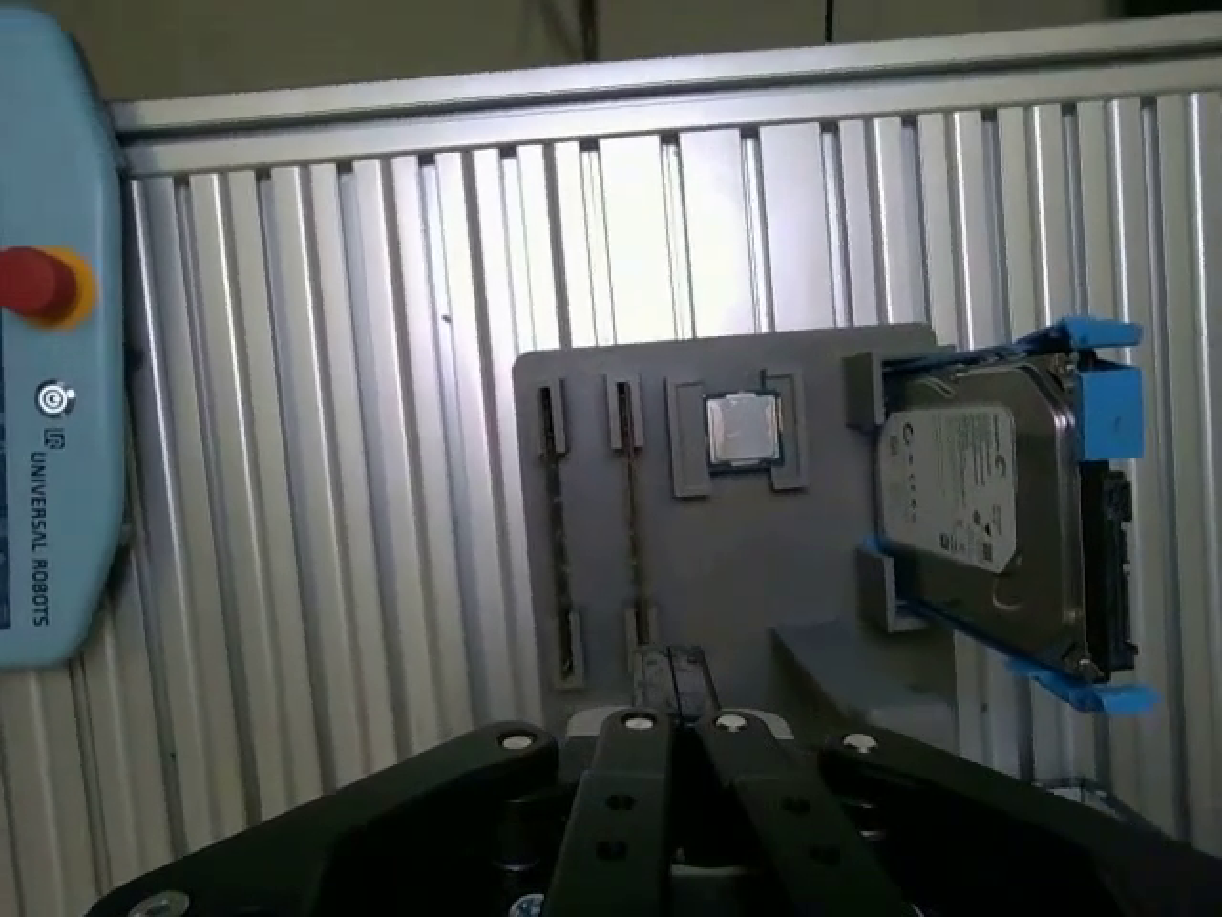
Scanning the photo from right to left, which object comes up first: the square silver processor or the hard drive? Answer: The hard drive
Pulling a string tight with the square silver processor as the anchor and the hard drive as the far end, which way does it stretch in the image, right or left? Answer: Right
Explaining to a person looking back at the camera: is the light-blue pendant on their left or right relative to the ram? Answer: Right
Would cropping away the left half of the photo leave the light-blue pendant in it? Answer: No
